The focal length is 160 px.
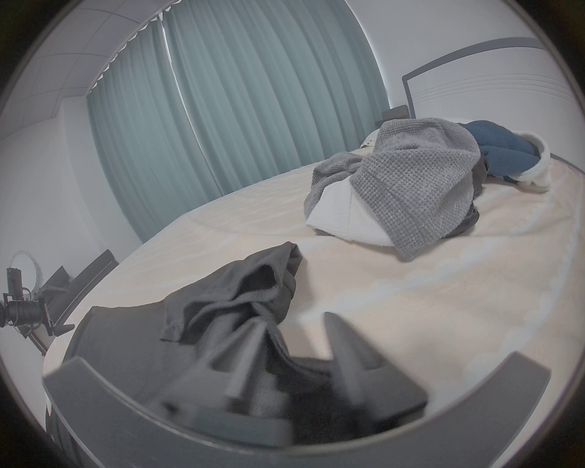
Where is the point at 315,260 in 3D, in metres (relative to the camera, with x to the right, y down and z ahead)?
(0.022, 0.025, 0.144)

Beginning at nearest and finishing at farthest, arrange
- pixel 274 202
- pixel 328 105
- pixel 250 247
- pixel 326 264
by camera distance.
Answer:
pixel 326 264 < pixel 250 247 < pixel 274 202 < pixel 328 105

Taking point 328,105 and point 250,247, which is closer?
point 250,247

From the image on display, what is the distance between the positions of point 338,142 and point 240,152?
84.1cm

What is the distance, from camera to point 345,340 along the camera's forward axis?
0.060 m

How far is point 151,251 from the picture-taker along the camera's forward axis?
47.1 centimetres

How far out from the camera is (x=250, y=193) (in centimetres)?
66.2

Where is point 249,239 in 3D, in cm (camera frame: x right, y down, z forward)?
(-6.3, 0.8, 23.4)

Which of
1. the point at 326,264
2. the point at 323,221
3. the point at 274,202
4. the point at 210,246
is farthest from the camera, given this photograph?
the point at 274,202

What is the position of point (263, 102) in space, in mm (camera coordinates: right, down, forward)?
(-229, -1058, 1037)

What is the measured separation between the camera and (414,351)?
0.192 ft

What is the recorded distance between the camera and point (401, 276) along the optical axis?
100mm

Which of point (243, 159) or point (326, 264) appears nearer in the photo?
point (326, 264)

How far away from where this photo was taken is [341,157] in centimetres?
23.3

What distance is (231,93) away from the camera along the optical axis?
0.987 meters

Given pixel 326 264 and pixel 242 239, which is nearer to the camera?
pixel 326 264

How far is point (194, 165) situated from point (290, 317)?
5.442 feet

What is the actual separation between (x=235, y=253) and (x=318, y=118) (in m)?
1.342

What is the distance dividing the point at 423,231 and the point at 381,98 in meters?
1.640

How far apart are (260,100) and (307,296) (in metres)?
1.474

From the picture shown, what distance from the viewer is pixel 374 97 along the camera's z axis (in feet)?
3.285

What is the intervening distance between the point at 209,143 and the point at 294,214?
1.418 m

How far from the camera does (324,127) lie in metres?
1.133
